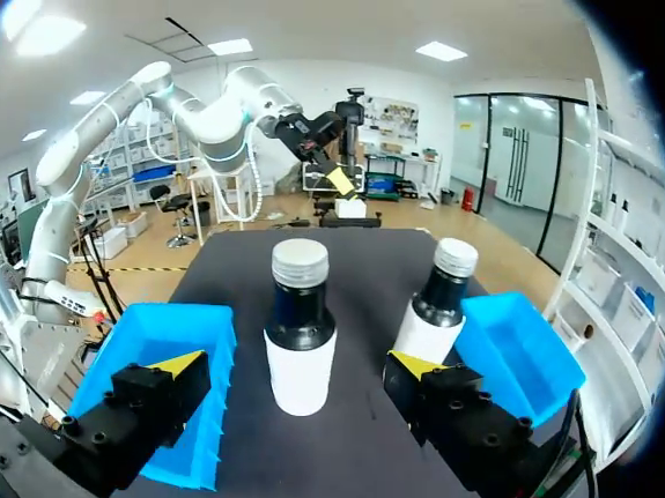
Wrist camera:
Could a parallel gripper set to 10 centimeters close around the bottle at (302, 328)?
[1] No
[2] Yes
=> 2
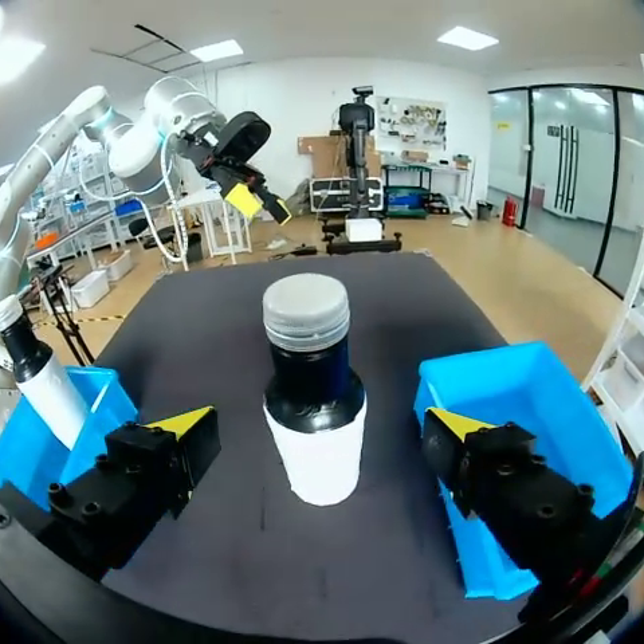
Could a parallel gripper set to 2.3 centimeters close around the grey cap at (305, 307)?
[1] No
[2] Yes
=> 1
